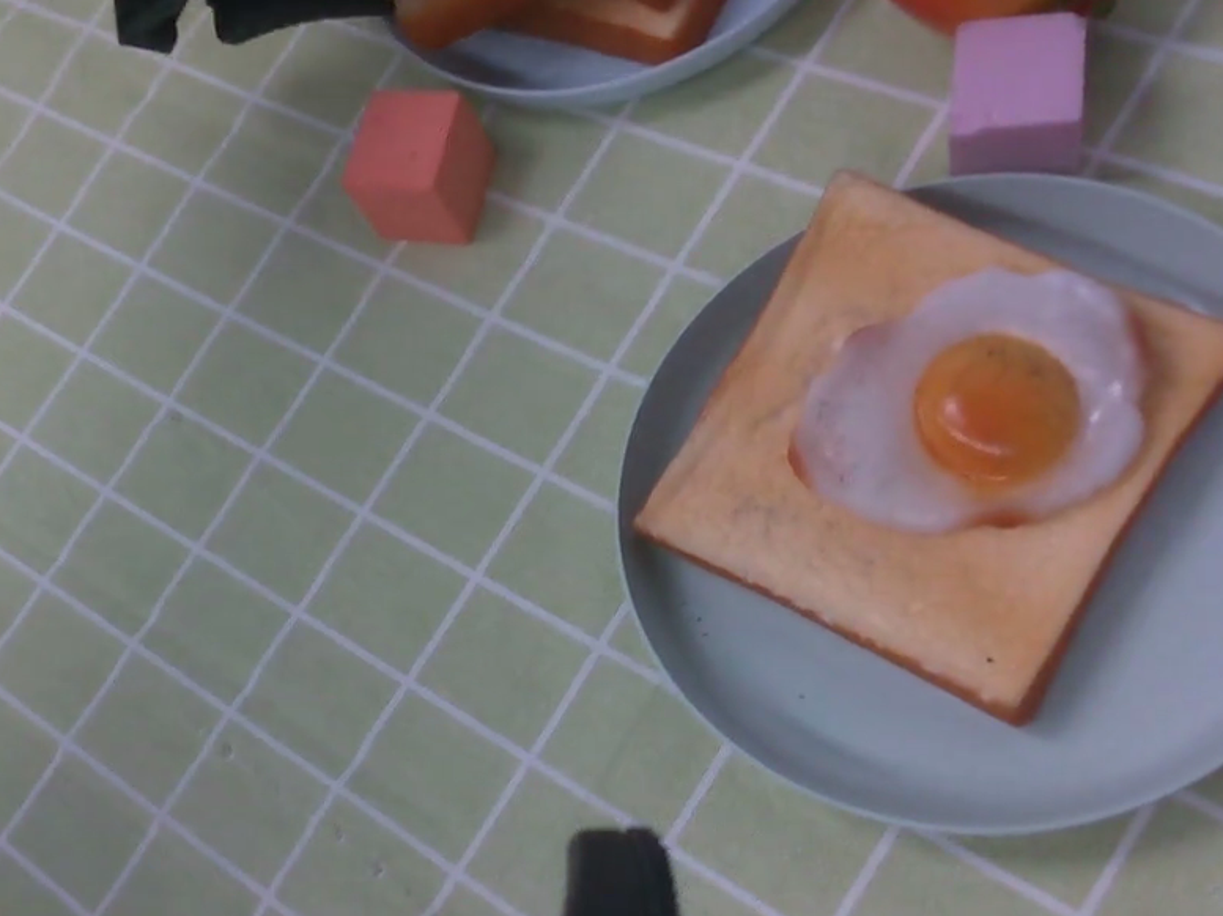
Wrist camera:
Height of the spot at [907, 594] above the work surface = 2 centimeters.
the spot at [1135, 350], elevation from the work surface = 3 centimeters.
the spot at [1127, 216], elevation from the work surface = 2 centimeters.
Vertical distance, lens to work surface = 39 centimeters.
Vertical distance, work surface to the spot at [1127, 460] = 3 centimeters.
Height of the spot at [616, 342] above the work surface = 0 centimeters.
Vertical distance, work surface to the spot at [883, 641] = 2 centimeters.
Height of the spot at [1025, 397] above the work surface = 4 centimeters.
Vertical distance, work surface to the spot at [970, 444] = 4 centimeters.
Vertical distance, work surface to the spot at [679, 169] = 0 centimeters.
